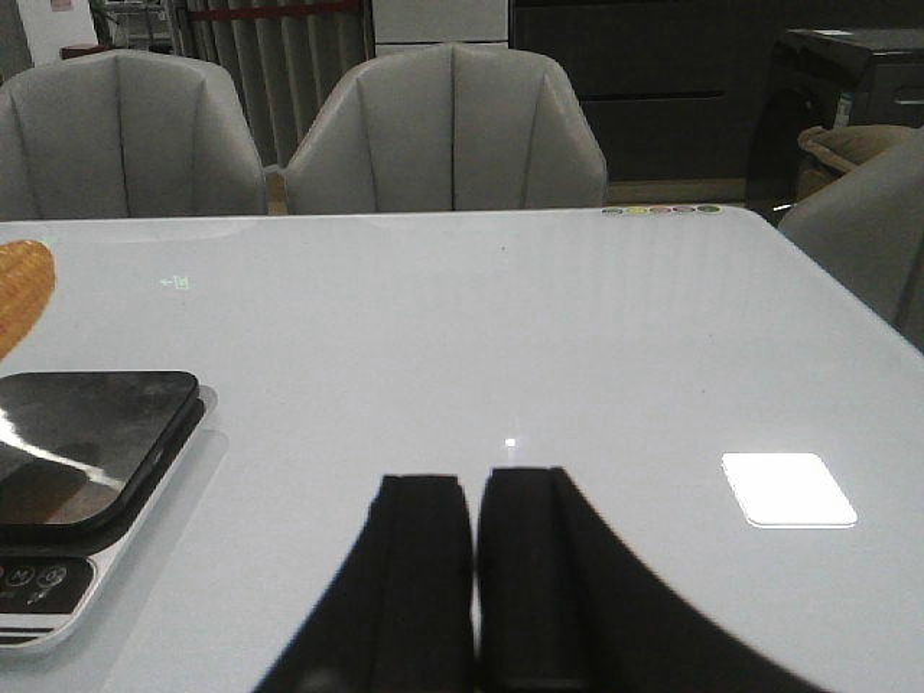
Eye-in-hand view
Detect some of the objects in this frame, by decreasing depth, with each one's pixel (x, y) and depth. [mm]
gray upholstered chair: [113, 133]; 1138 mm
gray upholstered chair: [448, 126]; 1132 mm
gray upholstered chair: [865, 228]; 729 mm

